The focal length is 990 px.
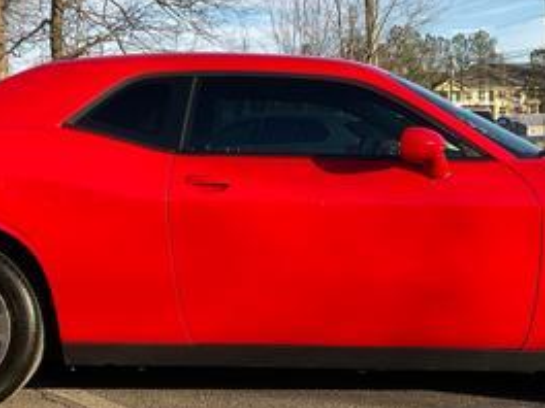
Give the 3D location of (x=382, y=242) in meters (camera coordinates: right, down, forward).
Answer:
(0.47, 0.16, 4.24)

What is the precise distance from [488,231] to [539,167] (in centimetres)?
39

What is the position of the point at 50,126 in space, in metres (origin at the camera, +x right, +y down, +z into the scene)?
(-1.00, -0.35, 4.51)

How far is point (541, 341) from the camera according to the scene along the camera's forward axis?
4.27m

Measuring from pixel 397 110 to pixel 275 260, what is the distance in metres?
0.87

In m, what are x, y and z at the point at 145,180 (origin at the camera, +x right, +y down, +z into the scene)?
(-0.55, -0.10, 4.35)

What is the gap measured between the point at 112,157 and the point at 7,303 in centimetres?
80

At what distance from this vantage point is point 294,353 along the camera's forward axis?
439 cm

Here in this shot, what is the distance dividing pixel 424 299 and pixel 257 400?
990 millimetres

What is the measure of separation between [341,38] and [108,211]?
1737 centimetres

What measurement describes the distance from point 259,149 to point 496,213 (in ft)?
3.51

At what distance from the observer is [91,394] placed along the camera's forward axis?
15.9ft

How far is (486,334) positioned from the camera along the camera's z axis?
427cm

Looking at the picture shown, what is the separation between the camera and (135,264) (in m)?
4.35

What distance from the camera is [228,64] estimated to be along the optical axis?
15.1 ft

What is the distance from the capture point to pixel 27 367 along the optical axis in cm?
445

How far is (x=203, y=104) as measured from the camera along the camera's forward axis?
14.8 ft

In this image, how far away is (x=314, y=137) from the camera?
443 centimetres
